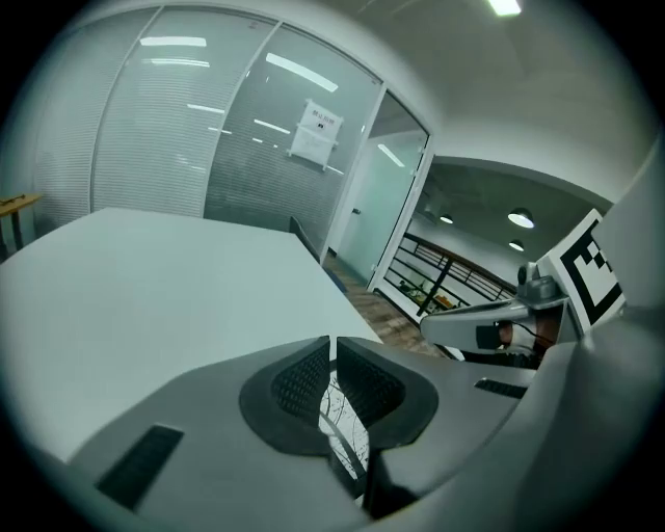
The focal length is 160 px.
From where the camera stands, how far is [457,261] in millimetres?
1530

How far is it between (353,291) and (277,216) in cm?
143.7

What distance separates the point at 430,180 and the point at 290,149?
200.44 inches

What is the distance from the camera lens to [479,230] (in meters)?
4.87

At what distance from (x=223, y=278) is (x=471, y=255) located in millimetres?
7761

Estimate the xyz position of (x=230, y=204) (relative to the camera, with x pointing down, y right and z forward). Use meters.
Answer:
(-0.444, -0.784, 1.023)

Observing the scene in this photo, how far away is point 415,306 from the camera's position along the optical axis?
2149 millimetres

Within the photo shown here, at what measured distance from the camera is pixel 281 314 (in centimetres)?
27.8

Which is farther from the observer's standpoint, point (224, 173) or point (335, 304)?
point (224, 173)

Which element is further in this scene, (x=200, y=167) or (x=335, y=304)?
(x=200, y=167)

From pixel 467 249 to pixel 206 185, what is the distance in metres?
7.94

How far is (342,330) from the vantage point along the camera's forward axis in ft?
0.96

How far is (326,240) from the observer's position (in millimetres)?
1581

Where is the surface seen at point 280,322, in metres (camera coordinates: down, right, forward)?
(0.106, -0.095, 0.259)

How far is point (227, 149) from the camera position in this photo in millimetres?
832

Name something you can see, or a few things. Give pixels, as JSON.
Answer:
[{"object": "table", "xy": [156, 269]}]

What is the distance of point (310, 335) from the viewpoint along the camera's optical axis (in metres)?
0.26

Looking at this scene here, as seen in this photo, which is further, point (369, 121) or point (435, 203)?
point (435, 203)
